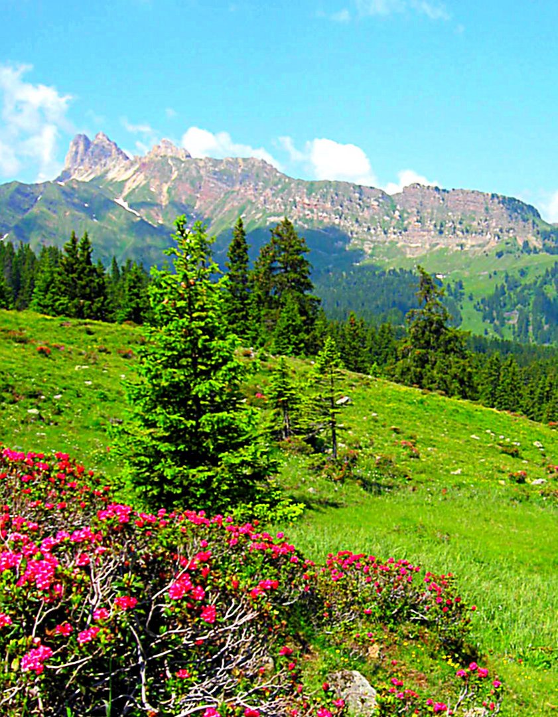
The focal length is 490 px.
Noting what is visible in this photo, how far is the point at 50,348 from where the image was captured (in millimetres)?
25438

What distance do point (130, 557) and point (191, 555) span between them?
29.4 inches

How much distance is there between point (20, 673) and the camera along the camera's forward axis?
323 cm

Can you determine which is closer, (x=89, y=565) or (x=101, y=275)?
(x=89, y=565)

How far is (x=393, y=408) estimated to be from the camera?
3009 cm

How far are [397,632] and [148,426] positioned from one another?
6.44 m

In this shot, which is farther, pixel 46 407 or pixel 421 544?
pixel 46 407

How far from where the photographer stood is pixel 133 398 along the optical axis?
10.6 m

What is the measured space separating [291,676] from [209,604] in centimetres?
94

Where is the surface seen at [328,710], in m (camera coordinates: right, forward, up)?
(0.40, 3.92, -2.85)

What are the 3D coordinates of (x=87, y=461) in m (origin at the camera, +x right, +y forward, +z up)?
(-5.78, 14.61, -3.09)

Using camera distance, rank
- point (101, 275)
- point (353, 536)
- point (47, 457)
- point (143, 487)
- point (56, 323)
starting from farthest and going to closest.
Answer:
point (101, 275) → point (56, 323) → point (353, 536) → point (143, 487) → point (47, 457)

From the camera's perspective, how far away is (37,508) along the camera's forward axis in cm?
567

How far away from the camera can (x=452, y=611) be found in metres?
7.09

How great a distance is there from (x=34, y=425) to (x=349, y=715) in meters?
14.5

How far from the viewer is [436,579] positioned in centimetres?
785

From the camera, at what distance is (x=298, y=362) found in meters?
36.7

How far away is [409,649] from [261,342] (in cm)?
4074

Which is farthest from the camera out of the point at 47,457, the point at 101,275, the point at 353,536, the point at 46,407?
the point at 101,275

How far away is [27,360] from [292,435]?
12522 mm

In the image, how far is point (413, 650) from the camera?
653 cm

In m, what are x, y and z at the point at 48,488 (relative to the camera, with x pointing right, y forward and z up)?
(-3.05, 6.43, -1.73)

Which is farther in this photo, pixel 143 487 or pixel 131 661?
pixel 143 487
